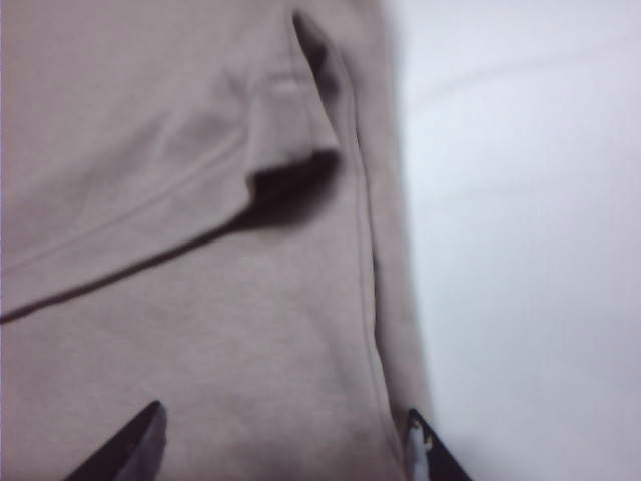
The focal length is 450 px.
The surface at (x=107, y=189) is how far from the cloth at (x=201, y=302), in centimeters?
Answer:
approx. 7.1 cm
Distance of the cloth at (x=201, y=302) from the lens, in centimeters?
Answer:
approx. 15.9 cm
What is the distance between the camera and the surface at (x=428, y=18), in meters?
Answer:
approx. 0.133 m
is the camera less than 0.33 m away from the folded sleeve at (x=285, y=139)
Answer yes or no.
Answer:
yes
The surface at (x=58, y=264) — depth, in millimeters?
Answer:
approx. 201 mm
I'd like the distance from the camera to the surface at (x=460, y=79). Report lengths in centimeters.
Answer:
approx. 12.7 cm
